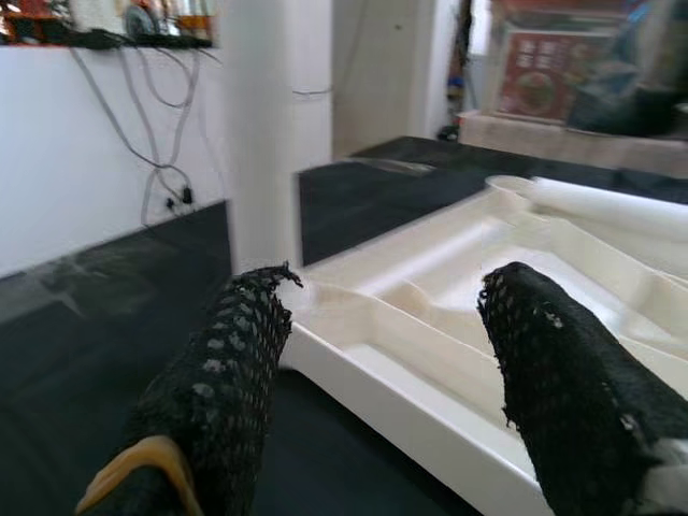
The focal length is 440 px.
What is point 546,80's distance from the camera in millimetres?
926

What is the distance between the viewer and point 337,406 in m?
0.215

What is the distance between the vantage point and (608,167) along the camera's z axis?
89.4cm

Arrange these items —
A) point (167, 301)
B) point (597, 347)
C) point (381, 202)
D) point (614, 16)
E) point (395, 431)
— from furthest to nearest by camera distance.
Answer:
point (614, 16)
point (381, 202)
point (167, 301)
point (395, 431)
point (597, 347)

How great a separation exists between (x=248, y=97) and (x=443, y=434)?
15.8cm

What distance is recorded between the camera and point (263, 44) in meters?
0.170

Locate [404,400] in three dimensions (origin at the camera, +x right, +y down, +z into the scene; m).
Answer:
(0.026, 0.062, 0.184)

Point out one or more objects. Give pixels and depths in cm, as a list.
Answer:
- upright leg [275, 140]: 19.1 cm

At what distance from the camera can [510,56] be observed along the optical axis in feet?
3.118

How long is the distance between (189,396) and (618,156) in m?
1.030

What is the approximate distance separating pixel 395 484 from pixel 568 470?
133mm

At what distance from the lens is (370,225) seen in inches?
15.84

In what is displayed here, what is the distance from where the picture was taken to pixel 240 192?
0.203 m

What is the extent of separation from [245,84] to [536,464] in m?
0.164

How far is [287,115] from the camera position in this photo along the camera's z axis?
192 mm

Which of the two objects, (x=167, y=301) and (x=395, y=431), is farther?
(x=167, y=301)

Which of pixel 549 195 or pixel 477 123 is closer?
pixel 549 195

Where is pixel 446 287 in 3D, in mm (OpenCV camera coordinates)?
(68, 23, 288)
